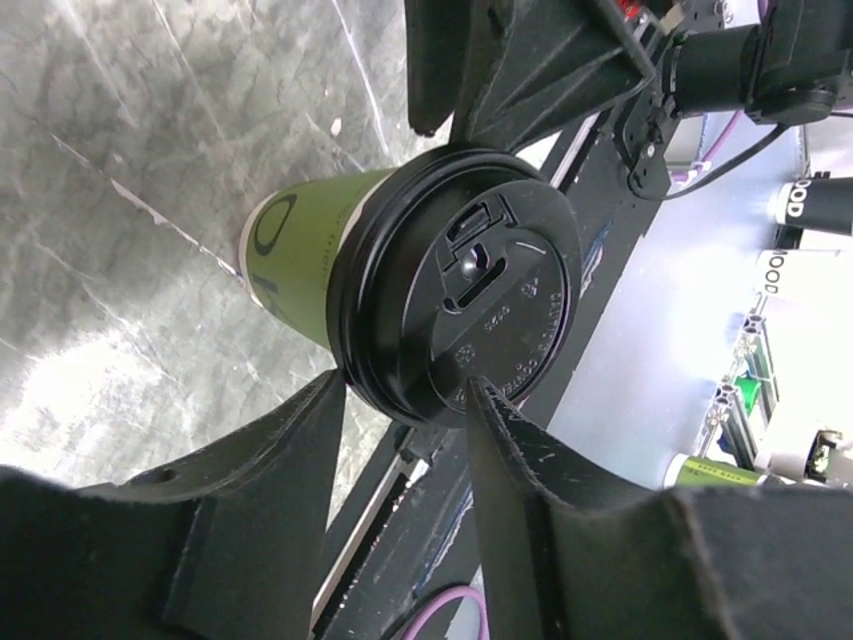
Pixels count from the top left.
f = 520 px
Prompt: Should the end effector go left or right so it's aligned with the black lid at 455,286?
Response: Right

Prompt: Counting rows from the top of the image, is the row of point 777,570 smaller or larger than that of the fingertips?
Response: Larger

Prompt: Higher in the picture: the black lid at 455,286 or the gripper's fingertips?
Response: The black lid at 455,286

